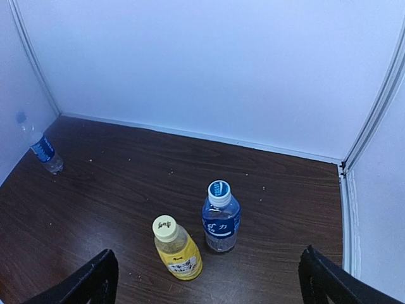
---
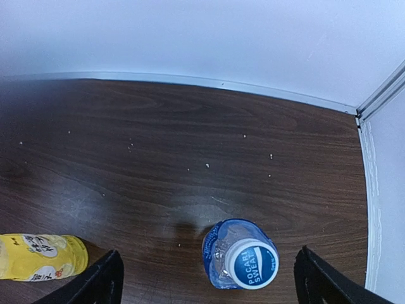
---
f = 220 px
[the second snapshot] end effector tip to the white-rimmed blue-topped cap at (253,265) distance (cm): 3
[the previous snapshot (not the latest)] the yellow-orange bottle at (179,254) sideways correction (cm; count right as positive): -4
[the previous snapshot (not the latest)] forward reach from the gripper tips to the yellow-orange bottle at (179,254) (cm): 13
